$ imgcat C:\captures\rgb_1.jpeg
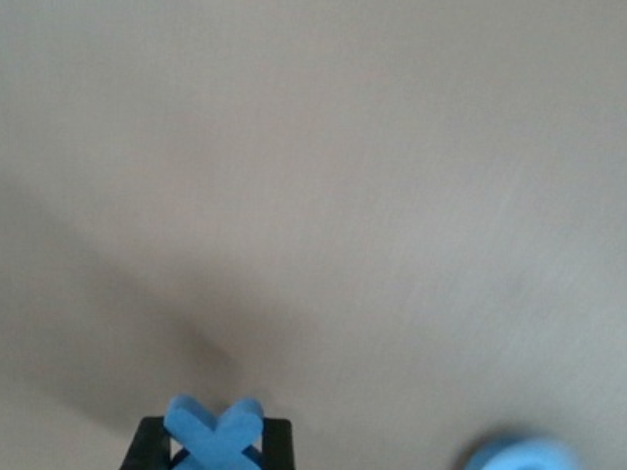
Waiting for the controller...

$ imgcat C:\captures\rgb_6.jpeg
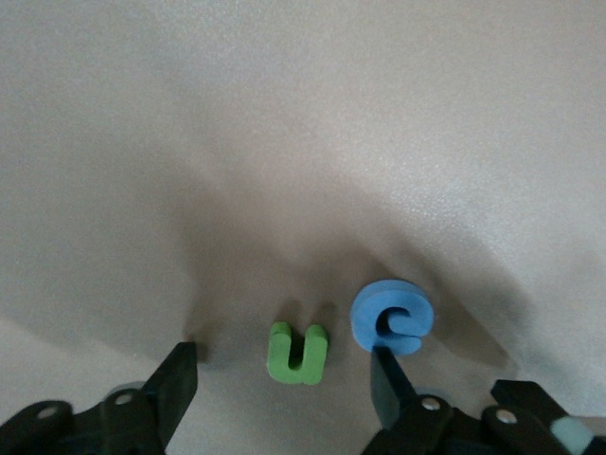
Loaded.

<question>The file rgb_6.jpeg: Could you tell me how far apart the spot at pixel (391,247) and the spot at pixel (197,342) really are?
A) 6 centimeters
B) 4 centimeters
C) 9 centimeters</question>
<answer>C)</answer>
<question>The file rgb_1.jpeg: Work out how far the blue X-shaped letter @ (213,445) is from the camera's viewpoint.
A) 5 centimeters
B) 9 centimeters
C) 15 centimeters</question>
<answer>C)</answer>
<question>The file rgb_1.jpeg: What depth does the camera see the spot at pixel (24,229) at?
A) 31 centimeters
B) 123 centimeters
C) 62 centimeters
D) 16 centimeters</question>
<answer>D)</answer>
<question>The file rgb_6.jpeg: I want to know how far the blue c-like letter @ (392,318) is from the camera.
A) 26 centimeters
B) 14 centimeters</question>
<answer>B)</answer>
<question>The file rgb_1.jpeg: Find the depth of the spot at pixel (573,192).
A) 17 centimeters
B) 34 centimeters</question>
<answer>A)</answer>
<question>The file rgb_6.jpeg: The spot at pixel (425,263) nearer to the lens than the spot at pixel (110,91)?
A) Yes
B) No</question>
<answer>B)</answer>
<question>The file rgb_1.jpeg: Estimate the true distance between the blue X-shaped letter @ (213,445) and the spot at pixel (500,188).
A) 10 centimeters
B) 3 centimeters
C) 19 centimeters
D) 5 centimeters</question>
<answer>A)</answer>
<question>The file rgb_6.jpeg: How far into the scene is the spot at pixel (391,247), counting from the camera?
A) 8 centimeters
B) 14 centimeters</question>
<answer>B)</answer>
